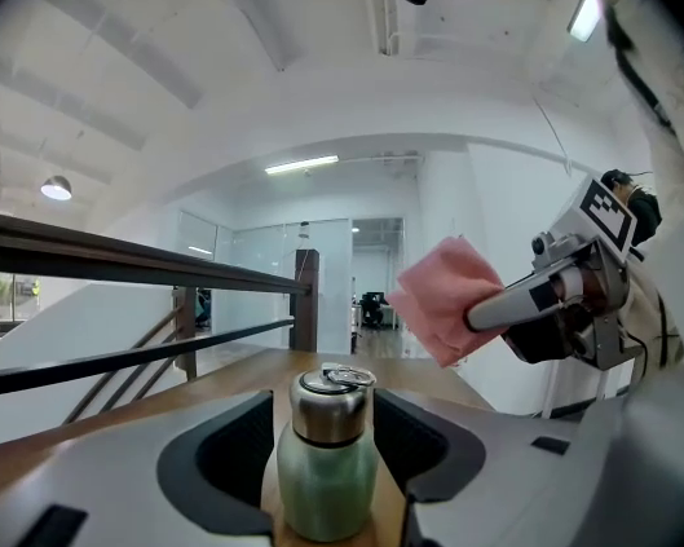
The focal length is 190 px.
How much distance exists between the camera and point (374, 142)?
154.7cm

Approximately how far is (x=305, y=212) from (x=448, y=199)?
8.816 ft

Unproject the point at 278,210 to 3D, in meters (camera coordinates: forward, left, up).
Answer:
(3.995, 1.327, 1.365)

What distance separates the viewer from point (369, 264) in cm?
457.0

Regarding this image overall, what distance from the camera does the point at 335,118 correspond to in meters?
1.545

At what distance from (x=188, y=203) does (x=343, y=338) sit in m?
3.833

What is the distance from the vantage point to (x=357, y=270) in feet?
15.049

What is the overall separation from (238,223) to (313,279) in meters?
3.621

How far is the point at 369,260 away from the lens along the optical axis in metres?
4.581

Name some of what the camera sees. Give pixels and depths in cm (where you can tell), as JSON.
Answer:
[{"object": "cloth", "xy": [445, 299], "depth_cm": 17.2}, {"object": "bottle", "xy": [326, 462]}, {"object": "dark railing", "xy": [114, 263]}]

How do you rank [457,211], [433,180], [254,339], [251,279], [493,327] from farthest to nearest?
1. [254,339]
2. [433,180]
3. [457,211]
4. [251,279]
5. [493,327]

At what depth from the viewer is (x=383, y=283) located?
447.3 centimetres

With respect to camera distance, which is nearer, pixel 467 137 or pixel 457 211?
pixel 467 137

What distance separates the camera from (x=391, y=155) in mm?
2947

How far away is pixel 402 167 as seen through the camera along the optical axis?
3.538 meters

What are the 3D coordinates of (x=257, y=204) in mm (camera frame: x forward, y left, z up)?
(4103, 1852, 1564)

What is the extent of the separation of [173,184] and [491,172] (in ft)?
11.087

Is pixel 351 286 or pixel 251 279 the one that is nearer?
pixel 251 279
